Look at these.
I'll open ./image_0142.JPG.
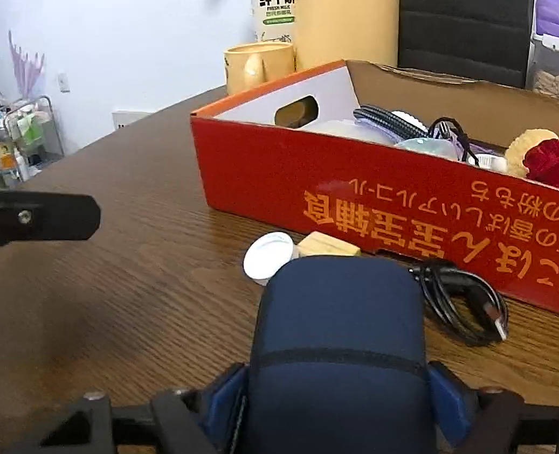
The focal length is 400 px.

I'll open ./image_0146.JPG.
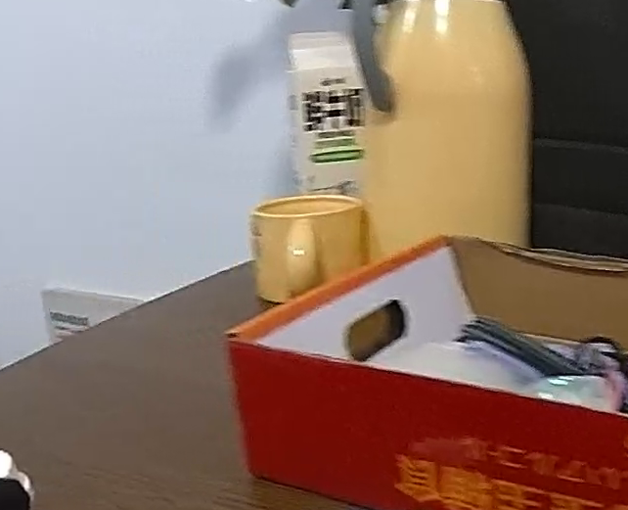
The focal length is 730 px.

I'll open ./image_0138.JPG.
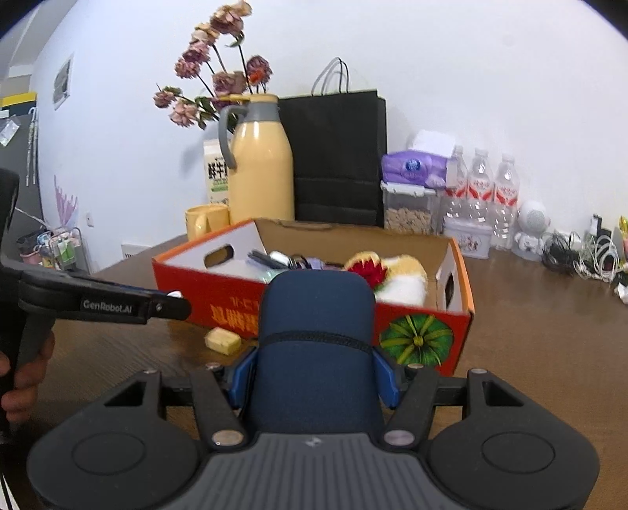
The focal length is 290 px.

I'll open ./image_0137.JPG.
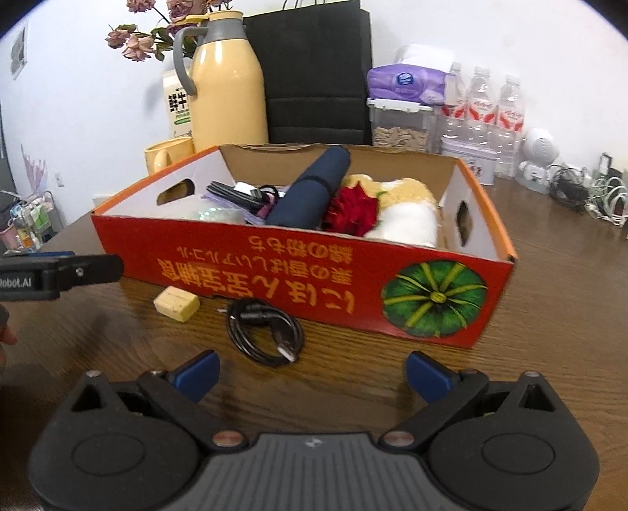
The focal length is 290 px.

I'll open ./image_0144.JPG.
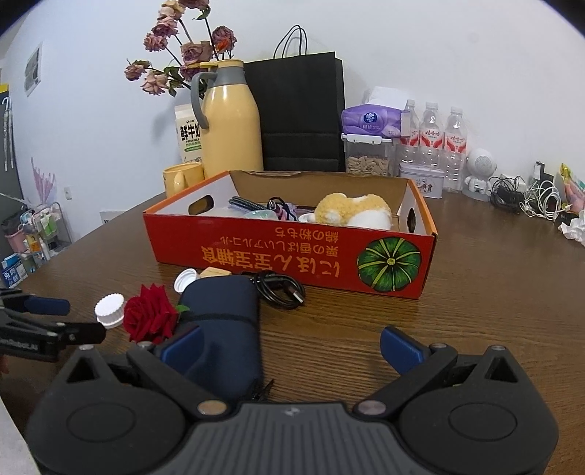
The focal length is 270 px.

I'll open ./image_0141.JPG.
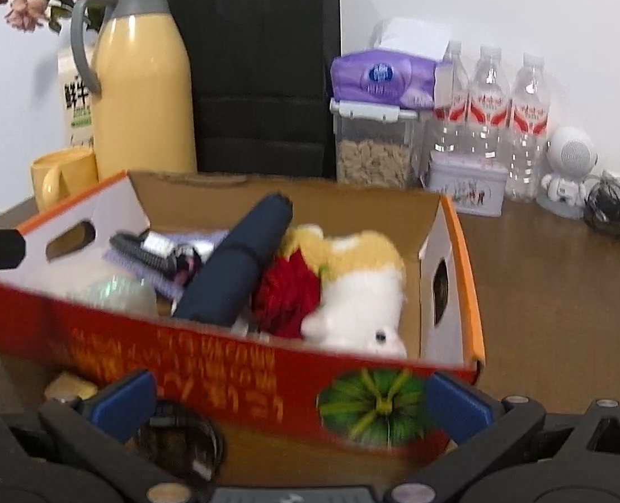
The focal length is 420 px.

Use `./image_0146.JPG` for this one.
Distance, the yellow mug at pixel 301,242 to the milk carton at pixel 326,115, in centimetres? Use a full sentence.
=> As the crow flies, the yellow mug at pixel 301,242 to the milk carton at pixel 326,115 is 19.9 cm.
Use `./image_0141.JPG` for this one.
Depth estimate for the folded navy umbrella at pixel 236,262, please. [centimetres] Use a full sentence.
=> The folded navy umbrella at pixel 236,262 sits 23.0 cm from the camera.
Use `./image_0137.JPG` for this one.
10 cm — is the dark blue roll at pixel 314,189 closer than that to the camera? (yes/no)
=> No.
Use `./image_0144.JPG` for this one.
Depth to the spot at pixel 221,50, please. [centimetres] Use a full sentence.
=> Measured from the camera, the spot at pixel 221,50 is 43.3 cm away.
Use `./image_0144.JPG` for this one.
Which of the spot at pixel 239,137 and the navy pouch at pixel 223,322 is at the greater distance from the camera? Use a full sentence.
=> Checking the spot at pixel 239,137 against the navy pouch at pixel 223,322, the farther from the camera turns out to be the spot at pixel 239,137.
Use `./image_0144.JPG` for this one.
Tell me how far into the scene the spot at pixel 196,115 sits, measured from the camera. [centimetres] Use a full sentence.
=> The camera is separated from the spot at pixel 196,115 by 46.9 cm.
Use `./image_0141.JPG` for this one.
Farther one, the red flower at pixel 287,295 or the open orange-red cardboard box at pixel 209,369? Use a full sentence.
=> For the red flower at pixel 287,295 versus the open orange-red cardboard box at pixel 209,369, the deeper object is the red flower.
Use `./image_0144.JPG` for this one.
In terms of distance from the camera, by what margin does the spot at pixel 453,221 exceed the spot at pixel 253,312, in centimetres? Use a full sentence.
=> The depth gap between the spot at pixel 253,312 and the farther spot at pixel 453,221 is 21.2 cm.
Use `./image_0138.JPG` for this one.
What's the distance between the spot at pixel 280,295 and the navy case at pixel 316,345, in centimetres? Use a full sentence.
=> The actual distance between the spot at pixel 280,295 and the navy case at pixel 316,345 is close to 3.7 cm.
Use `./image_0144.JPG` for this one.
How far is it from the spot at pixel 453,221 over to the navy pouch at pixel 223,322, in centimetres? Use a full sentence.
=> Measured in 3D, the distance from the spot at pixel 453,221 to the navy pouch at pixel 223,322 is 42.9 cm.
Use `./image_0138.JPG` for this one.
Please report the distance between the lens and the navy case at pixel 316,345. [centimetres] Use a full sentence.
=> The photo places the navy case at pixel 316,345 at a depth of 12.2 cm.
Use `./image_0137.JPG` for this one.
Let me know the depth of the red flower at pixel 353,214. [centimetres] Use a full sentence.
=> The depth of the red flower at pixel 353,214 is 19.8 cm.
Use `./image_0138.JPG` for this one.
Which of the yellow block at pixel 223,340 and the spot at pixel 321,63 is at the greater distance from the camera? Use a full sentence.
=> Out of the yellow block at pixel 223,340 and the spot at pixel 321,63, the one further from the camera is the spot at pixel 321,63.
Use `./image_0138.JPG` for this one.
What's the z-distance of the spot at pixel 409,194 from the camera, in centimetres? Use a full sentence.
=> The distance between the lens and the spot at pixel 409,194 is 52.8 cm.
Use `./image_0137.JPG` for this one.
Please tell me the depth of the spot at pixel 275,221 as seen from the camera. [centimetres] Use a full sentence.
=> The distance between the lens and the spot at pixel 275,221 is 18.2 cm.
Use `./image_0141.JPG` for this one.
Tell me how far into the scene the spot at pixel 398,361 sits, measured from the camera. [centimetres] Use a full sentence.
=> The z-distance from the camera to the spot at pixel 398,361 is 16.3 cm.
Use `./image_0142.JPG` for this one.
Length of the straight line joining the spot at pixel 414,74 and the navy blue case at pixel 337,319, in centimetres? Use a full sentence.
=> The direct distance between the spot at pixel 414,74 and the navy blue case at pixel 337,319 works out to 32.1 cm.
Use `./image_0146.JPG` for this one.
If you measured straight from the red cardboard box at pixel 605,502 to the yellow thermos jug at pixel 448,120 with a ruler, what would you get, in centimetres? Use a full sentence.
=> The segment joining the red cardboard box at pixel 605,502 and the yellow thermos jug at pixel 448,120 has a length of 37.5 cm.
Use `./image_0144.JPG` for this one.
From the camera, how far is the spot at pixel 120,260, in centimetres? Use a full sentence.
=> The camera is separated from the spot at pixel 120,260 by 35.0 cm.
